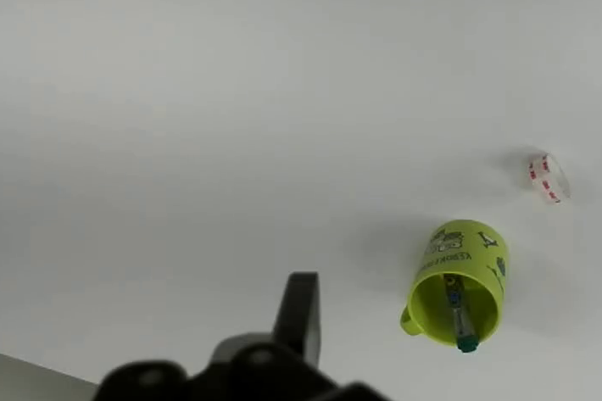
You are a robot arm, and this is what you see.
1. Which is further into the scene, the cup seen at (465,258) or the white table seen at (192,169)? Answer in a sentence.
Looking at the cup seen at (465,258) and the white table seen at (192,169), the one further back is the white table.
